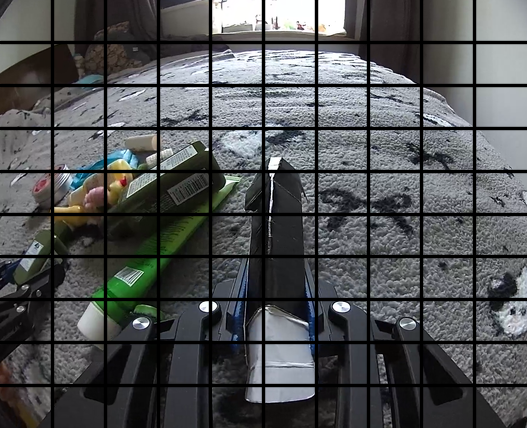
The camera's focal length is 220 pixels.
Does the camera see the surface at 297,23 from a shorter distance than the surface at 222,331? no
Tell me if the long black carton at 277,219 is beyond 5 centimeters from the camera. yes
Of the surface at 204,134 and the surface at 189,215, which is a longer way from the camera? the surface at 204,134
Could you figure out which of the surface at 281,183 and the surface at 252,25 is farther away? the surface at 252,25
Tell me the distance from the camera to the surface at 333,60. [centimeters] about 72.2 centimeters
